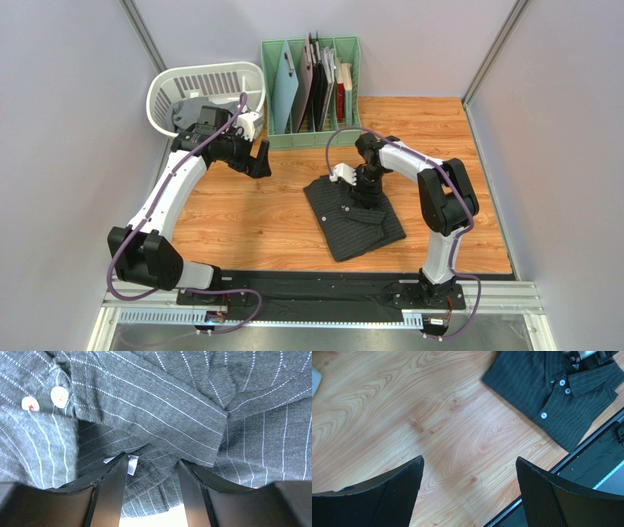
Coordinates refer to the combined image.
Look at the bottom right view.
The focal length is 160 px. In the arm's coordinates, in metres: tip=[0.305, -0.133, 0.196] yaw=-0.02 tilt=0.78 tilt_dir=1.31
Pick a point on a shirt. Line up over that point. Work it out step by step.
Shirt: at (546, 391)
Going straight down, the gripper lands at: (448, 438)
Error right in the image ≈ 0.213 m
Error up in the image ≈ 0.103 m
Image right, in the arm's axes = (cos(yaw), sin(yaw)) = (cos(-0.02), sin(-0.02)) = (1.000, -0.020)
Image up, in the arm's axes = (-sin(yaw), cos(yaw)) = (0.020, 1.000)
Move = error right * image right + error up * image up = 0.213 * (1.000, -0.020) + 0.103 * (0.020, 1.000) = (0.215, 0.099) m
Goal = tip + move = (0.305, -0.133) + (0.215, 0.099) = (0.520, -0.034) m
Length of the move = sqrt(0.215^2 + 0.099^2) = 0.237 m
Lined up to begin with (within 0.02 m)? 0.237 >= 0.02, so no
